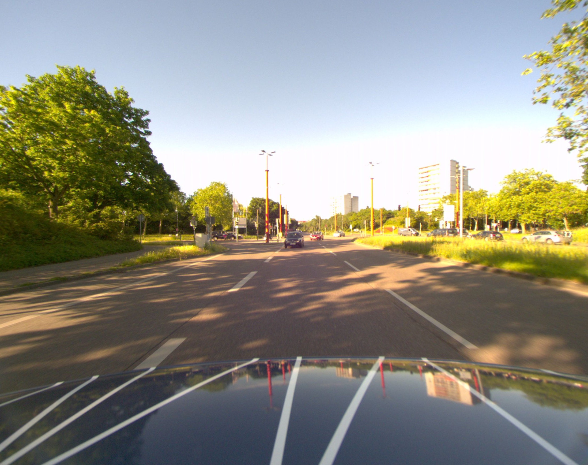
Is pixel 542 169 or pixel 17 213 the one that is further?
pixel 542 169

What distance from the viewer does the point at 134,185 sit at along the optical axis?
20.0 m

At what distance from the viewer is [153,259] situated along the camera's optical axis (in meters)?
13.2

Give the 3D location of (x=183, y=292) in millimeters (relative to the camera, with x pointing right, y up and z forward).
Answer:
(-3239, -1765, 7225)

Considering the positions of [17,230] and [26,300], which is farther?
[17,230]

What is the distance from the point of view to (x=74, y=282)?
9053 millimetres

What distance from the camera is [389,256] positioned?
533 inches

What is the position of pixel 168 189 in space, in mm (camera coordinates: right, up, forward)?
(-12647, 4304, 24975)

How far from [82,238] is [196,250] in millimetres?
6492

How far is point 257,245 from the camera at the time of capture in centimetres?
2844

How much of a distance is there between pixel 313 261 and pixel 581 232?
40957mm

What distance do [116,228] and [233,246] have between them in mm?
11164

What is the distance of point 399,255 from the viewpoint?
46.6 feet

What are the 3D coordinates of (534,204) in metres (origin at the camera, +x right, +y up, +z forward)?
(53.12, 6.22, 52.66)

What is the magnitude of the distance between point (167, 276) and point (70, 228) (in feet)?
30.3

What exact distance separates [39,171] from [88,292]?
40.9 ft

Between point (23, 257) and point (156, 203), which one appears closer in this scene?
point (23, 257)

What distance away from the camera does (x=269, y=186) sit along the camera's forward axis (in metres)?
34.2

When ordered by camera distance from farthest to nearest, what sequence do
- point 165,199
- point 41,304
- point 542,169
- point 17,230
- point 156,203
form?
point 542,169 → point 165,199 → point 156,203 → point 17,230 → point 41,304

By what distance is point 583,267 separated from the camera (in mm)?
6415

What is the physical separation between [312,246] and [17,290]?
19.7 meters

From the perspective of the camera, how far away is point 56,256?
39.9 ft

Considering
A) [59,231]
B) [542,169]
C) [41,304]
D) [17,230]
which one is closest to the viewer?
[41,304]
